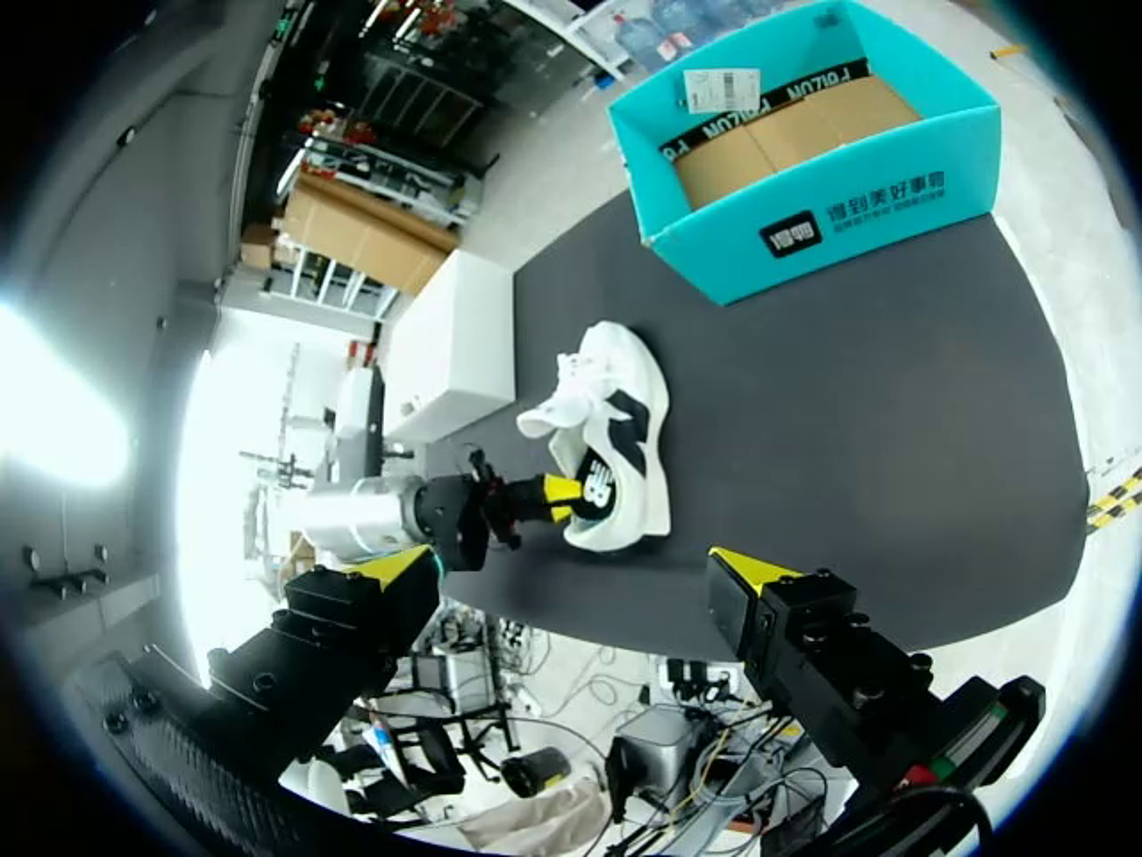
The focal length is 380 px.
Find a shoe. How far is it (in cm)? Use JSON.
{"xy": [604, 411], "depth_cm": 41.6}
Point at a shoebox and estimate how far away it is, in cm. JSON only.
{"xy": [810, 141], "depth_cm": 31.7}
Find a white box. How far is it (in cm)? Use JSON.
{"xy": [450, 374], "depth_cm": 60.0}
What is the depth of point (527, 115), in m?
2.851
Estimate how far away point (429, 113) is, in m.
3.337
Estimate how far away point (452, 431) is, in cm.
84.1
